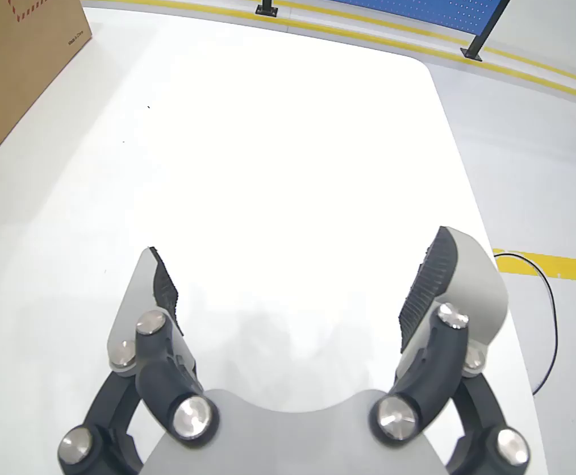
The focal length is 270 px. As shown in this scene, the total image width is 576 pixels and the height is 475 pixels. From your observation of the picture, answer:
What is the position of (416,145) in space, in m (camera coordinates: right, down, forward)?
(0.149, -0.102, 0.306)

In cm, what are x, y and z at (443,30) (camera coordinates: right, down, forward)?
(107.5, -142.3, 170.5)

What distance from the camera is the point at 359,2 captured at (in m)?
1.621

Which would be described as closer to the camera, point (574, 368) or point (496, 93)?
point (574, 368)

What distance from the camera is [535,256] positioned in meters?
0.983

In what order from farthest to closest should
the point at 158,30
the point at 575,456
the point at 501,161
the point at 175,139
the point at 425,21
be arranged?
the point at 425,21, the point at 501,161, the point at 575,456, the point at 158,30, the point at 175,139

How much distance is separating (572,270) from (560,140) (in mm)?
978

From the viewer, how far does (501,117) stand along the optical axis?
1.444m

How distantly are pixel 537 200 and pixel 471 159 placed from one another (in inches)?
13.52

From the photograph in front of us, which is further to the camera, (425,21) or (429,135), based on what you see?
(425,21)

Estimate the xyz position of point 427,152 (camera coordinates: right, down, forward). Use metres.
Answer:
(0.160, -0.093, 0.302)

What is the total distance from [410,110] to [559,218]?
131.6 cm

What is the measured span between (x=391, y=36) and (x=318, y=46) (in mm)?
1803

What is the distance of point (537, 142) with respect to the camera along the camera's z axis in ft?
4.496

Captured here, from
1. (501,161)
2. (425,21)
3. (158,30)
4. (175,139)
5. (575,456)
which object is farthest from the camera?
(425,21)

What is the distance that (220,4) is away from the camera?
165.0cm

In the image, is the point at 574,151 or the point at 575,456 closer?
the point at 575,456

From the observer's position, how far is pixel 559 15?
4.739 feet

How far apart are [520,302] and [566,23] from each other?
6.756ft

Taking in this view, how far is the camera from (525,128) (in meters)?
1.424

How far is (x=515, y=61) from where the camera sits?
1739mm

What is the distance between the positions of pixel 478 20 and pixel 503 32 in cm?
22.6

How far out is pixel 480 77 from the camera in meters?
1.639
